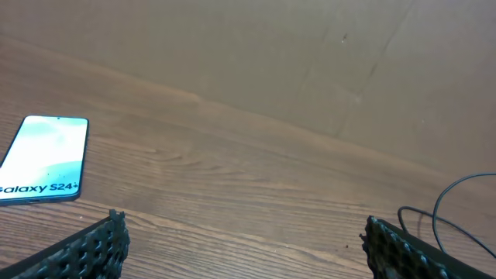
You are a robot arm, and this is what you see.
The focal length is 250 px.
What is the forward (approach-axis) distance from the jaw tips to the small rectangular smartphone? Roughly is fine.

~7 inches

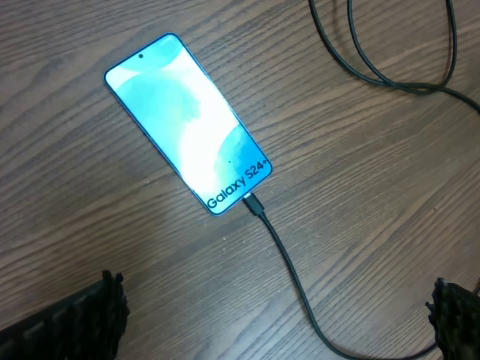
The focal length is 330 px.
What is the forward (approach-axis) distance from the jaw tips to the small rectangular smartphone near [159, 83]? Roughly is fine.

~9 inches

